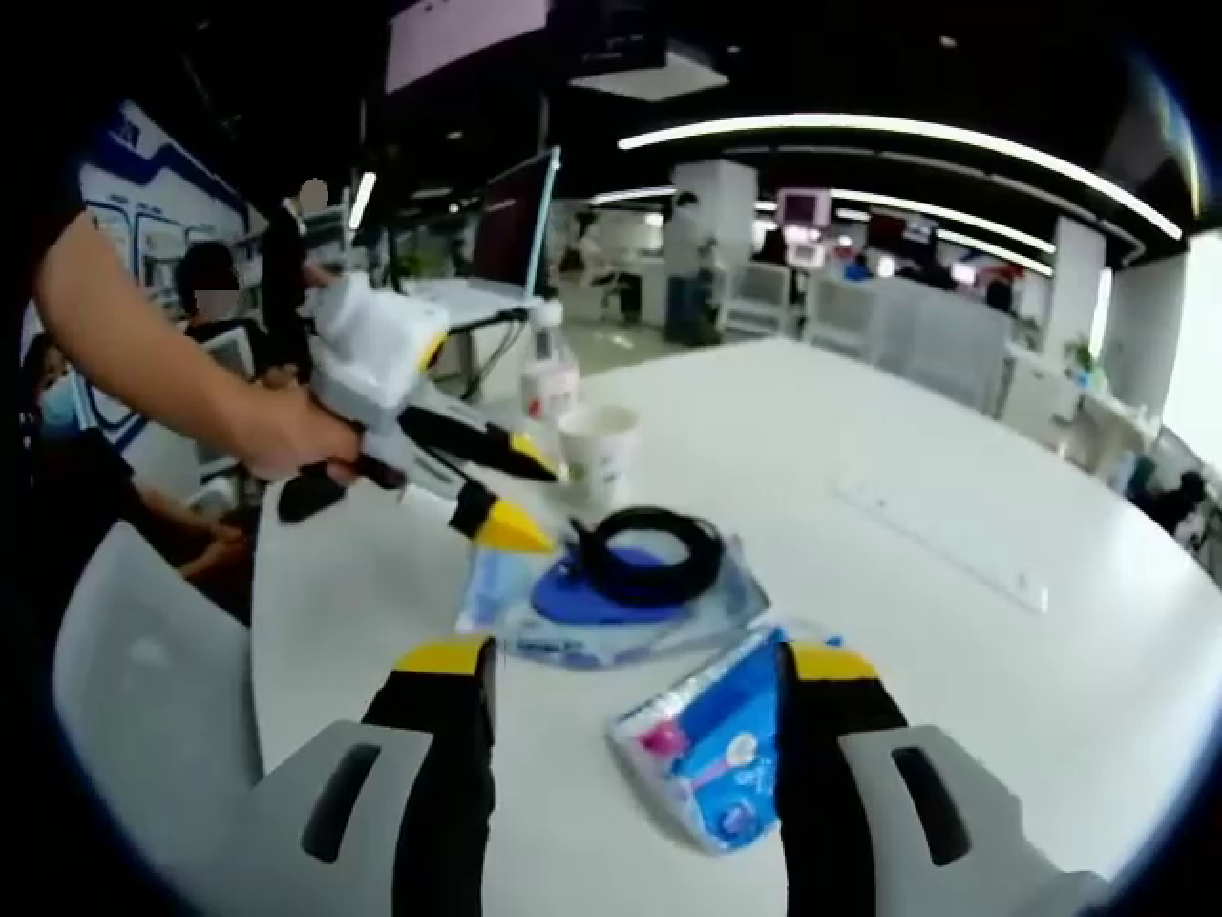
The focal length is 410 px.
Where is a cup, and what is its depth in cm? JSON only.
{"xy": [600, 476], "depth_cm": 35.3}
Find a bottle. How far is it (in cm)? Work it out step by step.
Position in the image: (548, 371)
Edge pixels: (550, 300), (550, 423)
Size in the image = 423 − 300 = 123 px
Actual size ≈ 11.9 cm
Distance from the camera = focal length × actual size / size in the image = 410 × 11.9 / 123 = 39.7 cm
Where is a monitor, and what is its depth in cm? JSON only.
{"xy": [516, 199], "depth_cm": 54.8}
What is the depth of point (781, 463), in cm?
45.5
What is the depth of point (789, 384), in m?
0.686
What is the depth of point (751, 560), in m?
0.321
